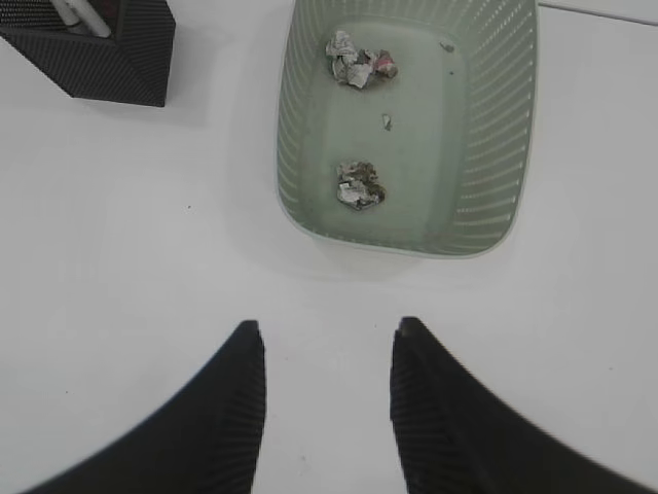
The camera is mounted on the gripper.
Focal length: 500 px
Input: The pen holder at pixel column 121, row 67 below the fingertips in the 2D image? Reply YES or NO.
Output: NO
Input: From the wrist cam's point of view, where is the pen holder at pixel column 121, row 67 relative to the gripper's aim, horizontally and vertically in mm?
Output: 125 millimetres left, 32 millimetres up
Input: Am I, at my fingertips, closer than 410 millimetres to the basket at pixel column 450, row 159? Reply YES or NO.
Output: YES
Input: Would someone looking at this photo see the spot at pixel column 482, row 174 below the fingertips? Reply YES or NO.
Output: NO
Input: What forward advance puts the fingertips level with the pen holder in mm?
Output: about 240 millimetres
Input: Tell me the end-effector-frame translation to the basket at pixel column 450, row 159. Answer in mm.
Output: 104 millimetres right, 43 millimetres down, 284 millimetres forward
